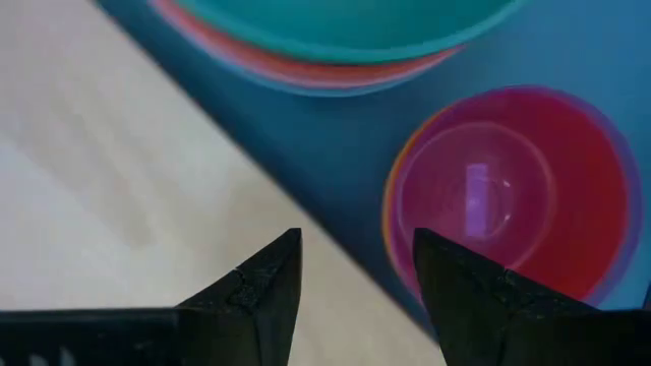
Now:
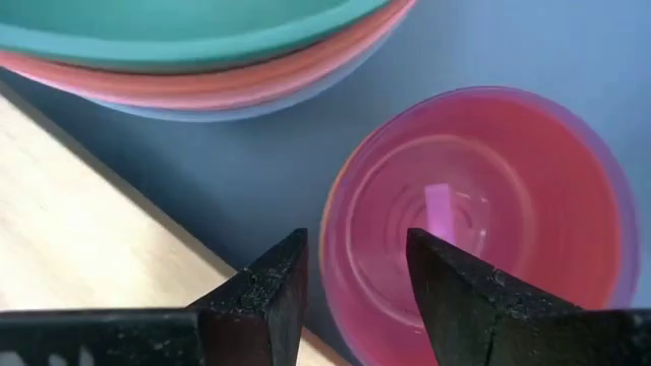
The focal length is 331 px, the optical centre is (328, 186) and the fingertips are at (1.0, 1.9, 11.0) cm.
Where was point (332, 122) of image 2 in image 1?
[394, 106]
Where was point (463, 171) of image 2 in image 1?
[499, 153]
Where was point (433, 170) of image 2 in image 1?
[474, 152]
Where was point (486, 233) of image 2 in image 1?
[513, 208]
